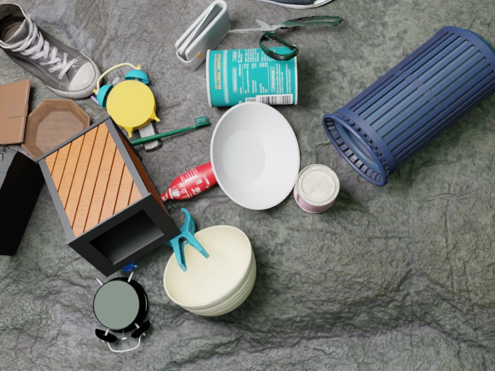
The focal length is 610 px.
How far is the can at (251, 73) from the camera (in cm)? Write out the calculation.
Edges: (206, 77), (297, 74)
Real size ≈ 15.5 cm
Size in pixels = √((297 - 206)² + (77 - 74)²) = 91 px
Depth = focal length · real size / size in pixels = 610 · 15.5 / 91 = 103.9 cm
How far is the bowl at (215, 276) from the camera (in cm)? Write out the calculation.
Edges: (163, 271), (256, 271)
Real size ≈ 14.4 cm
Size in pixels = 256 - 163 = 93 px
Depth = focal length · real size / size in pixels = 610 · 14.4 / 93 = 94.5 cm
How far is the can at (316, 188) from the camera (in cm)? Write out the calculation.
Edges: (316, 164), (316, 213)
Real size ≈ 7.8 cm
Size in pixels = 213 - 164 = 49 px
Depth = focal length · real size / size in pixels = 610 · 7.8 / 49 = 97.1 cm
